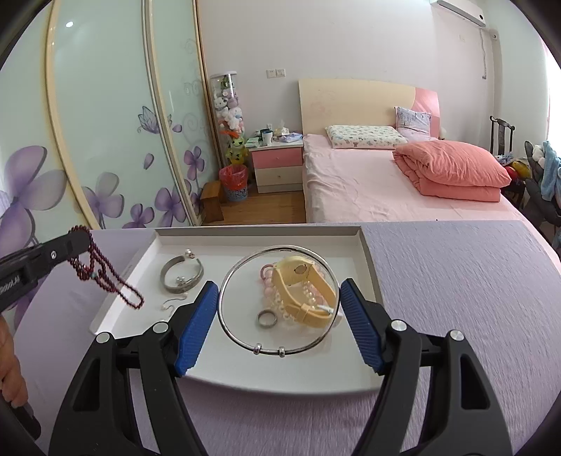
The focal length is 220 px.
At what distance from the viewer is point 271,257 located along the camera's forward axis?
29.2cm

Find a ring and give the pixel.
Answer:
[267, 319]

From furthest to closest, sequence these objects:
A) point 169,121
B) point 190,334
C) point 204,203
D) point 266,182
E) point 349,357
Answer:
point 266,182, point 204,203, point 169,121, point 349,357, point 190,334

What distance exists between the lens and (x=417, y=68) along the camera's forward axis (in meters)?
1.399

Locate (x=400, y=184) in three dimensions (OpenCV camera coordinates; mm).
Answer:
(678, -242, 1059)

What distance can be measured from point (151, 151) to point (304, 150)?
1.150 m

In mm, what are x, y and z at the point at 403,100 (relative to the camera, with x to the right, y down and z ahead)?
(1209, -1239, 1584)

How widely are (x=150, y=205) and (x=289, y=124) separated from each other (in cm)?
146.1

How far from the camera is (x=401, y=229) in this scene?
1.031 feet

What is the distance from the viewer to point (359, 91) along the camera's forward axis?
5.297 feet

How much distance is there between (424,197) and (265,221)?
1.121 m

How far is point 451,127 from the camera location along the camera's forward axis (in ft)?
5.521

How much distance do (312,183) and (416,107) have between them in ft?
5.116

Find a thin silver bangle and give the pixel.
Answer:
(242,342)

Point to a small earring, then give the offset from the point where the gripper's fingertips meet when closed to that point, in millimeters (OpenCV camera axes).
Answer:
(165,307), offset (-145, 65, 104)

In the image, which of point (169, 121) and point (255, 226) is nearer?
point (255, 226)

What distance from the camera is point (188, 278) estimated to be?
0.889 feet

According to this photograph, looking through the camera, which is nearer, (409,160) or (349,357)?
(349,357)

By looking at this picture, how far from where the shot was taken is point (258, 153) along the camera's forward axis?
1.782 m

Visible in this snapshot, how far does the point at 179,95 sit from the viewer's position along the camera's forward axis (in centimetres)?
130.1

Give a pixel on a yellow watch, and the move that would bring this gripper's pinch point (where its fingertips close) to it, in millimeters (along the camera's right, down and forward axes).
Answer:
(302, 288), offset (21, 24, 81)

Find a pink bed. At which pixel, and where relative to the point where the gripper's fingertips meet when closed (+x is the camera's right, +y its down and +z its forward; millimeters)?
[386,189], offset (554, -233, 893)

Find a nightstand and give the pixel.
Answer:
(277, 165)
